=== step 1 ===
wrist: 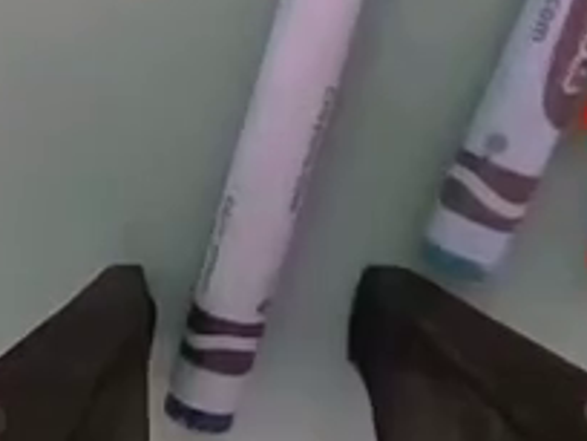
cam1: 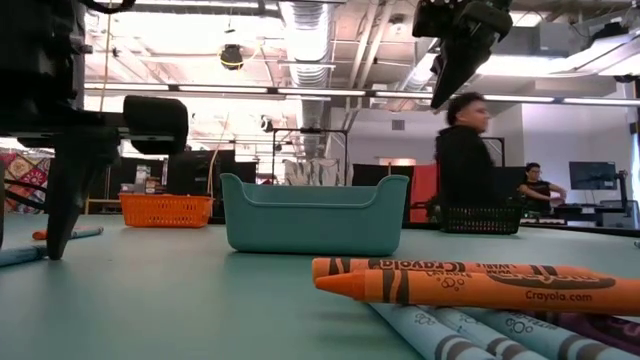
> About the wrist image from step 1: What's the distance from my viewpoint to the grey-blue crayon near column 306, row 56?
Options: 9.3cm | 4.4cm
9.3cm
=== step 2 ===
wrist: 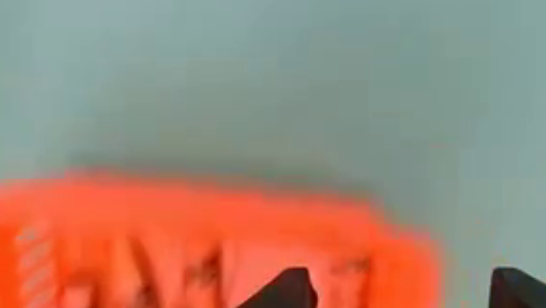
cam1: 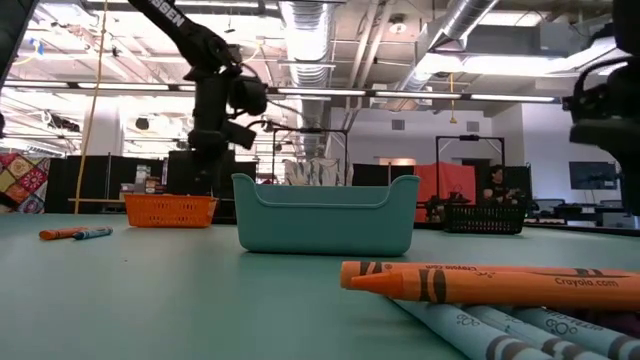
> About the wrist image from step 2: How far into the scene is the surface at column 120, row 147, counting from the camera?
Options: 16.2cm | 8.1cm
16.2cm
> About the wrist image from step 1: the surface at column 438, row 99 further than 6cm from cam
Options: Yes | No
Yes
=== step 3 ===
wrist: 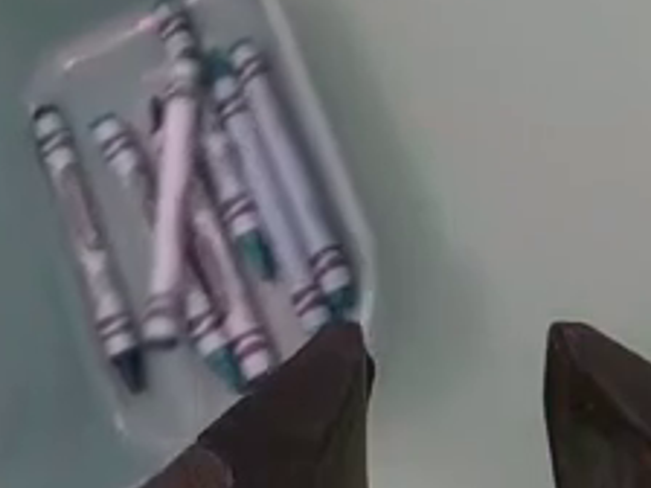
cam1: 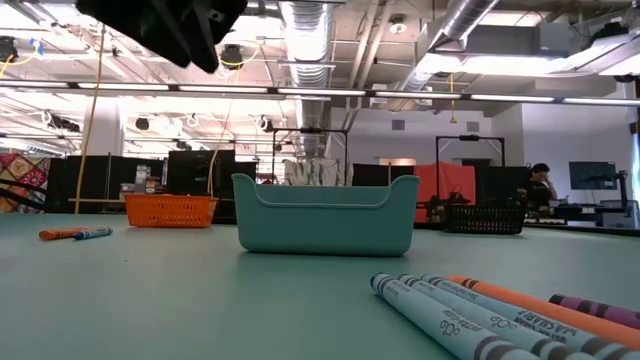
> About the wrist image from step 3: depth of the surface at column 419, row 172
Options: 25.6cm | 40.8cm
25.6cm
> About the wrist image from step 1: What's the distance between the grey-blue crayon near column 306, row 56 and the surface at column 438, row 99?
1.6cm
